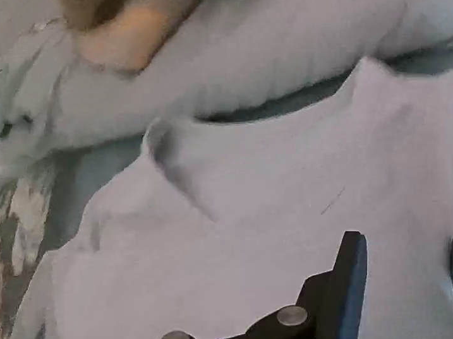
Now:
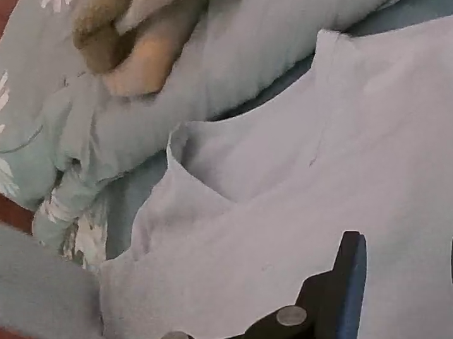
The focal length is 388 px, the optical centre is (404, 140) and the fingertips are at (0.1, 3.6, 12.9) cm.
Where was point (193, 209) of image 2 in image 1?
[161, 213]
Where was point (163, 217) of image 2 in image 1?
[126, 216]
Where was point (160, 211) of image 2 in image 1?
[122, 208]
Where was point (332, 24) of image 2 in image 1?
[375, 50]
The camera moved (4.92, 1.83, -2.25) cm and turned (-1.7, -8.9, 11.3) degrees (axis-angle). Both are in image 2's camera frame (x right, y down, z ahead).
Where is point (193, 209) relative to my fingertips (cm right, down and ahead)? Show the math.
Match in image 1: (161, 213)
Lens distortion: noticeable, but triangulation still works here
Corrected for the turn = (161, 213) rotated by (1.7, 8.9, -11.3) degrees = (255, 233)
Parallax in x = 255 − 193 = 62 px
Pixels from centre = 255 − 404 = -149 px
Depth = (focal length × move right − pixels from centre × move ahead) / parallax = (388 × 4.92 − (-149) × (-2.25)) / 62 = (1908.96 − 335.25) / 62 = 1573.71 / 62 = 25.4 cm
Right of the camera ≈ -15.7 cm
Down from the camera ≈ 5.2 cm
Offset = (right, down, depth) − fingertips = (-15.7, 5.2, 25.4) − (0.1, 3.6, 12.9) = (-15.8, 1.6, 12.5) cm
Between the fingers? no
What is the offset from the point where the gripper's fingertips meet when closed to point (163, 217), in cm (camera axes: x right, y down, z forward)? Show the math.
Match in image 1: (126, 216)
Lens distortion: too large to triangulate
Estimated depth ≈ 27.4 cm
Right of the camera ≈ -20.2 cm
Down from the camera ≈ 6.5 cm
Offset = (right, down, depth) − fingertips = (-20.2, 6.5, 27.4) − (0.1, 3.6, 12.9) = (-20.3, 2.9, 14.5) cm
Between the fingers? no
